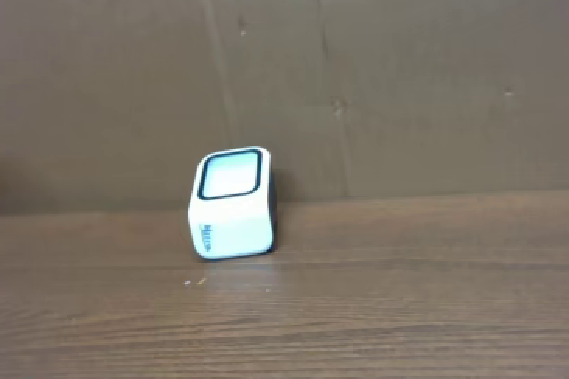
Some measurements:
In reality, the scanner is nine centimetres wide.
